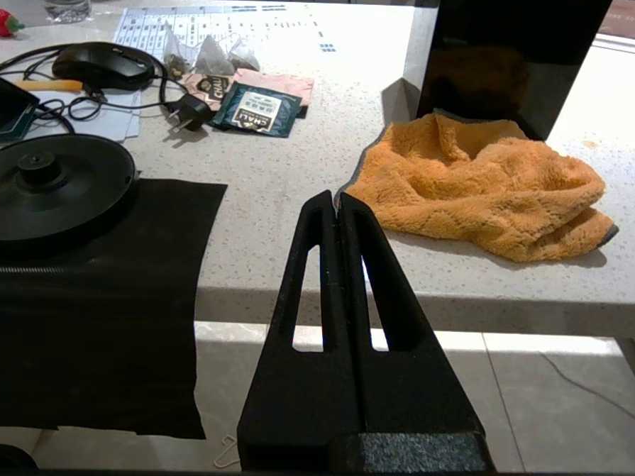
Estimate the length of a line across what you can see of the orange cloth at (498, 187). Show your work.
Physical size ~ 18.8 cm
Edge pixels: (364, 154), (607, 215)
Apparent size = sqrt((607 - 364)**2 + (215 - 154)**2) = 251 px
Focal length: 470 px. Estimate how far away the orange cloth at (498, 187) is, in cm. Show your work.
Distance = focal length * physical size / apparent size = 470 * 18.8 / 251 = 35.2 cm
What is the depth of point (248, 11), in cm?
73.1
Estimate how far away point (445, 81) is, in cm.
42.1
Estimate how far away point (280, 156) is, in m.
0.423
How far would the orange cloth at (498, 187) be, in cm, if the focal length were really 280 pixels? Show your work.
Distance = focal length * physical size / apparent size = 280 * 18.8 / 251 = 21.0 cm
